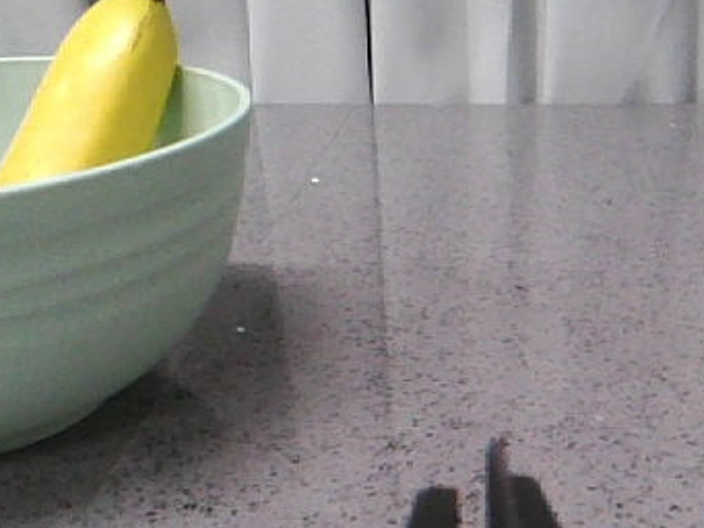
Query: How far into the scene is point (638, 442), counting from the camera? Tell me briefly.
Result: Measured from the camera, point (638, 442) is 30.4 centimeters away.
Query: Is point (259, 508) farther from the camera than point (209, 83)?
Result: no
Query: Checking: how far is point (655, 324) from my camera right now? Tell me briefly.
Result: Point (655, 324) is at a depth of 38.1 centimeters.
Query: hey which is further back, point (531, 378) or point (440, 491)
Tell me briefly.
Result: In this photo, of point (531, 378) and point (440, 491), the more distant one is point (531, 378).
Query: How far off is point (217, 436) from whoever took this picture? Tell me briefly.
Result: From where the picture was taken, point (217, 436) is about 32.5 centimeters away.
